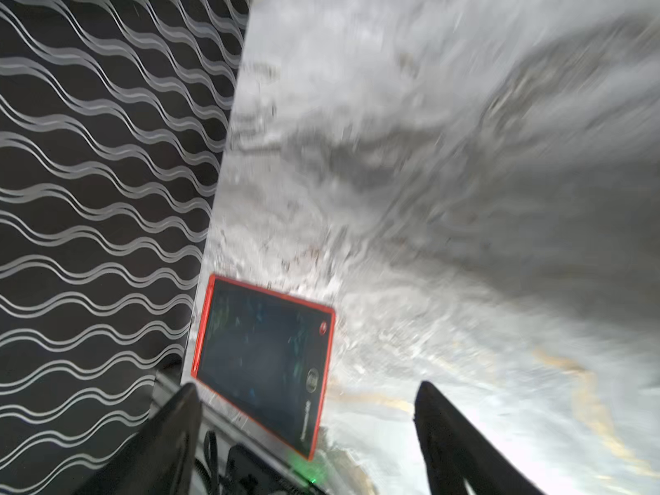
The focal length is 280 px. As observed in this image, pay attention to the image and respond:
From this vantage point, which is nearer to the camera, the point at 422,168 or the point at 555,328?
the point at 555,328

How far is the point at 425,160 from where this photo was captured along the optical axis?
0.278 m

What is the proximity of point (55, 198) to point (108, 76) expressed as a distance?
6.70 inches

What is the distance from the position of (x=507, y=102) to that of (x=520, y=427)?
0.241 metres

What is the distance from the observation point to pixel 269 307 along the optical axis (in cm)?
34.9

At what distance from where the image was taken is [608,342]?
0.196 meters

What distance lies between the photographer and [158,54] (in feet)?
1.336

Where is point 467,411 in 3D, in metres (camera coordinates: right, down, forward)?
(0.107, 0.119, 0.227)

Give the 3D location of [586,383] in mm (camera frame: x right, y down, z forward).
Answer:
(169, 84, 197)

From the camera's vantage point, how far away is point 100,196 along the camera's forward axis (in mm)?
360

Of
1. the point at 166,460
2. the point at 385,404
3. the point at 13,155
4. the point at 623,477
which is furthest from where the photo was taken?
the point at 13,155

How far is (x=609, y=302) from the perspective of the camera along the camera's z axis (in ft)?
0.652

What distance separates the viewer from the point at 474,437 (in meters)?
0.076

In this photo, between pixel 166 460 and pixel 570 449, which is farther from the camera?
pixel 570 449

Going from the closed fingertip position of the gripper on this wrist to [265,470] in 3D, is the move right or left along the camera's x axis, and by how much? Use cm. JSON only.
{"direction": "left", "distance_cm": 6.5}

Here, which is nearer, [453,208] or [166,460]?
[166,460]

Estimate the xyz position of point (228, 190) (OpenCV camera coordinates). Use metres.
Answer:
(-0.164, -0.086, 0.434)

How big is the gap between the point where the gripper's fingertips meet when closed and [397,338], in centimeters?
18.3

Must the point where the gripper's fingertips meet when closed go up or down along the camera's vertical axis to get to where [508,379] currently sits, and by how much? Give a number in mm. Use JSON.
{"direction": "down", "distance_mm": 42}

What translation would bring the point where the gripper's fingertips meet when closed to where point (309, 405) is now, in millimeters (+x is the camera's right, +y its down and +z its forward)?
(-16, 108, 201)

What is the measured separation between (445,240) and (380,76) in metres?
0.195

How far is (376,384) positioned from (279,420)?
5.04 inches

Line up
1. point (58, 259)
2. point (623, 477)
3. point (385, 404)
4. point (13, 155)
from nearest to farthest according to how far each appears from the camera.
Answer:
1. point (623, 477)
2. point (385, 404)
3. point (13, 155)
4. point (58, 259)

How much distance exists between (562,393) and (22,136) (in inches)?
22.08

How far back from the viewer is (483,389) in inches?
8.84

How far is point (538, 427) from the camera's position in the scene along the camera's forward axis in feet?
0.674

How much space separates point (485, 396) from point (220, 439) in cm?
31.3
